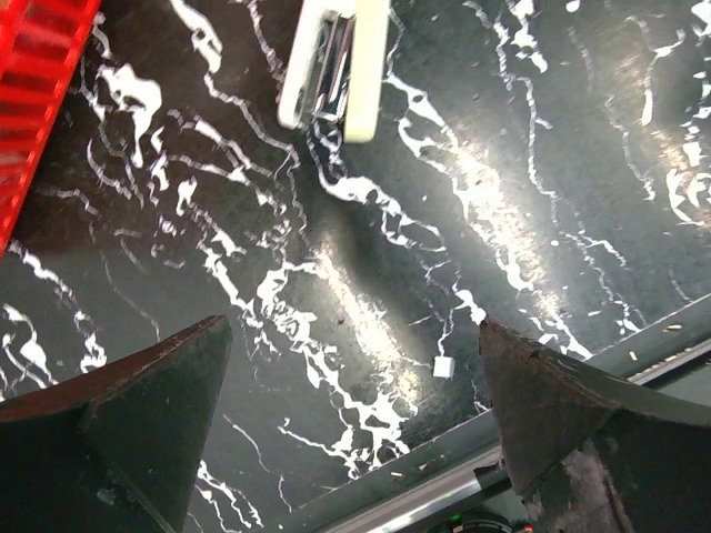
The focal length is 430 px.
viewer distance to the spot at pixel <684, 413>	2.7 in
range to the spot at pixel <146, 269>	11.0 in
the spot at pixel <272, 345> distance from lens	11.3 in
